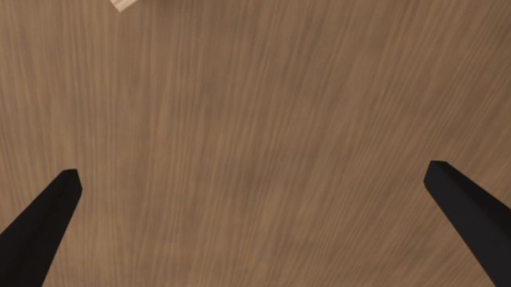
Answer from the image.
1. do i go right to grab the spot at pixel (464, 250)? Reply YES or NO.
YES
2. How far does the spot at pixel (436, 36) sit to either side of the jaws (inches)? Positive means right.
4.8
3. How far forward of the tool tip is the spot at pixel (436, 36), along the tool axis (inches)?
4.9
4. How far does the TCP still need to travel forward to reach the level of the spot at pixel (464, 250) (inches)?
5.3
